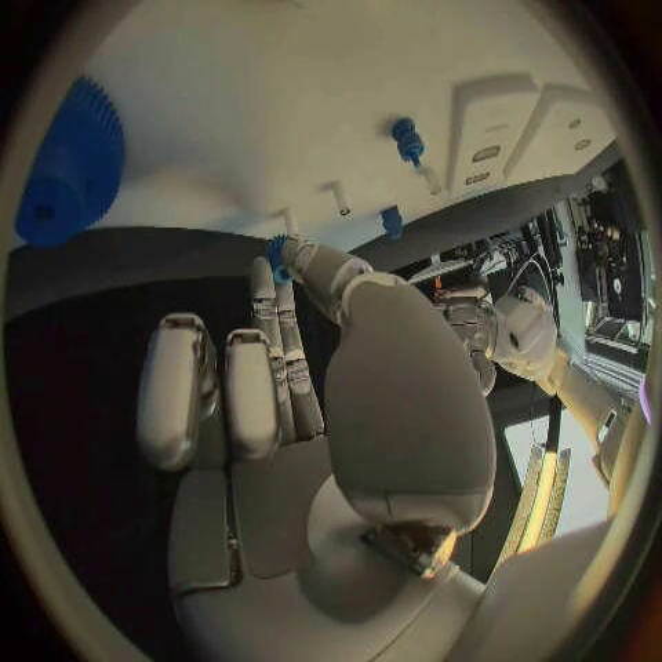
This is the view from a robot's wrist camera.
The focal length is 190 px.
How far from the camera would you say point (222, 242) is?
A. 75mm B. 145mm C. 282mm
B. 145mm
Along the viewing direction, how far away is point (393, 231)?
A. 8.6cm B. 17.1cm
B. 17.1cm
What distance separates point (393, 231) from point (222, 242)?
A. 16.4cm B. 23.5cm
A. 16.4cm
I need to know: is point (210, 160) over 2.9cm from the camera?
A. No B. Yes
B. Yes
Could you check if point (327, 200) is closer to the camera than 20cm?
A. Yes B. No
A. Yes
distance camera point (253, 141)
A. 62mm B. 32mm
A. 62mm
